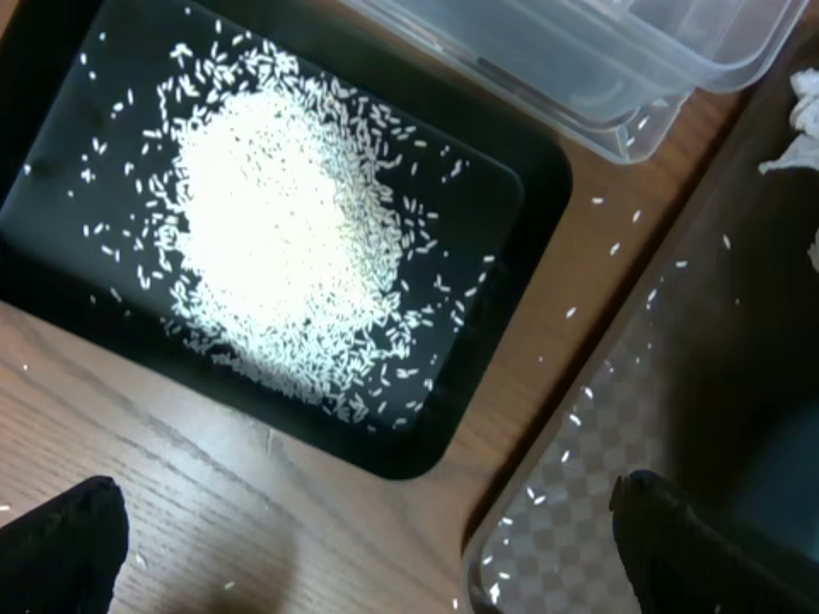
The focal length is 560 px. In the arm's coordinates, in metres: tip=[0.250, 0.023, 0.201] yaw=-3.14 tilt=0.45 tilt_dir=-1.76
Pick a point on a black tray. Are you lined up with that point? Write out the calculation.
Black tray: at (14, 258)
Where the gripper would land: (327, 361)
Gap right in the picture ≈ -0.165 m
Gap up in the picture ≈ 0.053 m
Picture right, in the arm's axes = (cos(yaw), sin(yaw)) = (cos(-3.14), sin(-3.14)) = (-1.000, -0.002)
Picture up, in the arm's axes = (-sin(yaw), cos(yaw)) = (0.002, -1.000)
Move = gap right · picture right + gap up · picture up = -0.165 · (-1.000, -0.002) + 0.053 · (0.002, -1.000) = (0.165, -0.053) m
New position = tip + move = (0.250, 0.023) + (0.165, -0.053) = (0.415, -0.030) m
Length of the move = √(0.165² + (-0.053)²) = 0.173 m
Lined up (within 0.02 m)? 0.173 ≥ 0.02, so no
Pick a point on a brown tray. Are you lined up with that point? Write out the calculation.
Brown tray: at (720, 355)
Where the gripper would land: (327, 361)
Gap right in the picture ≈ 0.227 m
Gap up in the picture ≈ 0.005 m
Picture right, in the arm's axes = (cos(yaw), sin(yaw)) = (cos(-3.14), sin(-3.14)) = (-1.000, -0.002)
Picture up, in the arm's axes = (-sin(yaw), cos(yaw)) = (0.002, -1.000)
Move = gap right · picture right + gap up · picture up = 0.227 · (-1.000, -0.002) + 0.005 · (0.002, -1.000) = (-0.227, -0.005) m
New position = tip + move = (0.250, 0.023) + (-0.227, -0.005) = (0.023, 0.018) m
Length of the move = √((-0.227)² + (-0.005)²) = 0.227 m
Lined up (within 0.02 m)? 0.227 ≥ 0.02, so no
